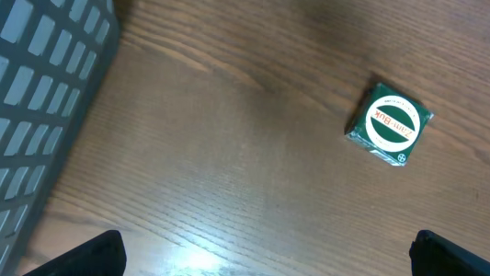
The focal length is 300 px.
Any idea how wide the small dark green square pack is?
Approximately 62 millimeters.
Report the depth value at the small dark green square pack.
Approximately 299 millimeters.
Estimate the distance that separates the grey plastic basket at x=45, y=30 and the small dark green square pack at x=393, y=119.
Approximately 298 millimeters.
